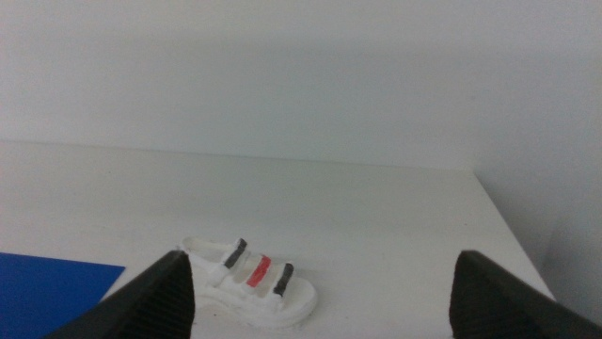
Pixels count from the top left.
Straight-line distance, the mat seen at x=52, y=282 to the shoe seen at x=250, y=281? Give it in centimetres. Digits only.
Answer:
19
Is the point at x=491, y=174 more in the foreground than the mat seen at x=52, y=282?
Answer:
No
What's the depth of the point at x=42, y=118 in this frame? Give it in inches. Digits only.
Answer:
26
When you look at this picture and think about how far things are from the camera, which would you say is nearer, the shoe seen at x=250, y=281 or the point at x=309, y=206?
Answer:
shoe seen at x=250, y=281
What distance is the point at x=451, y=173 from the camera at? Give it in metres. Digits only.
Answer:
0.64
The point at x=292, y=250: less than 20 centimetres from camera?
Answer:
No
